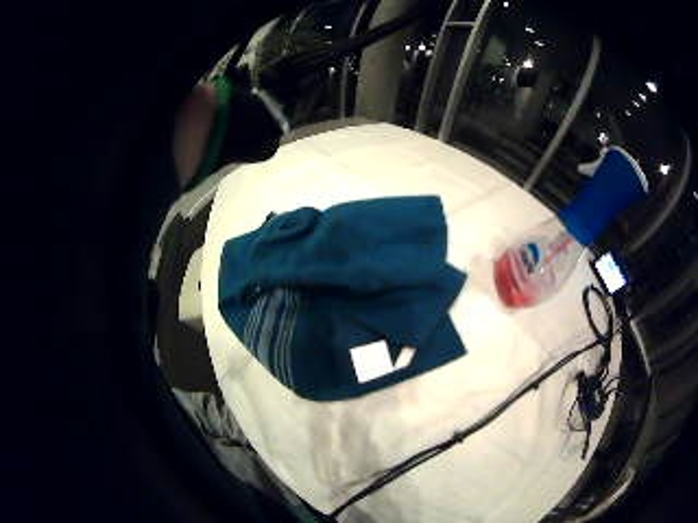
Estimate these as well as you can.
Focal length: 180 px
In camera coordinates, the spot at pixel (343, 210) has a depth of 25.0 cm.
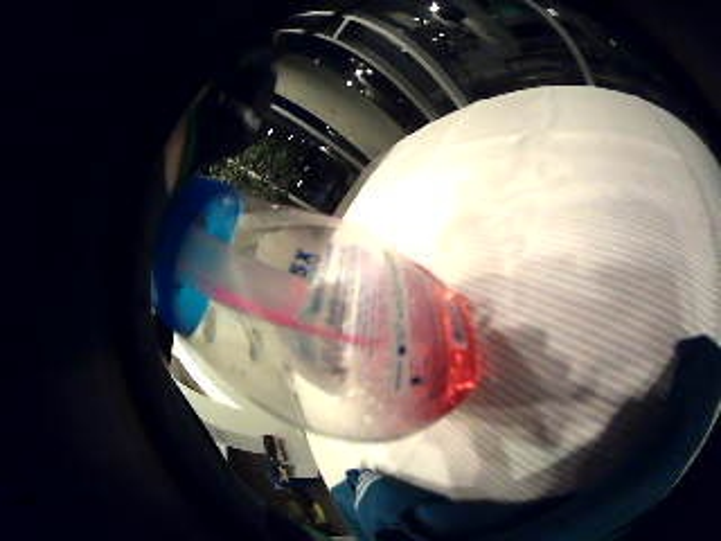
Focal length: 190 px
In camera coordinates, the spot at pixel (546, 140) has a depth of 16.2 cm.
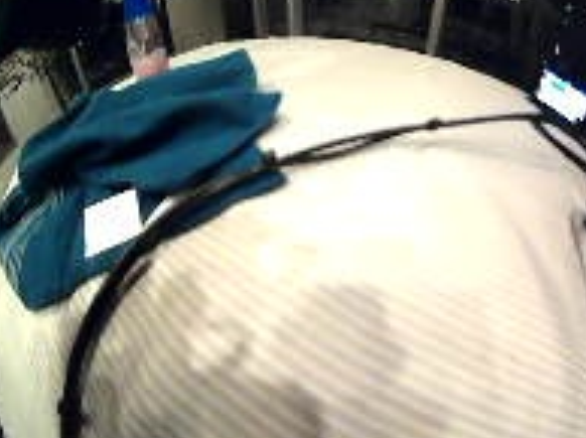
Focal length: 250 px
In camera coordinates, the spot at pixel (330, 237) has a depth of 12.6 cm.
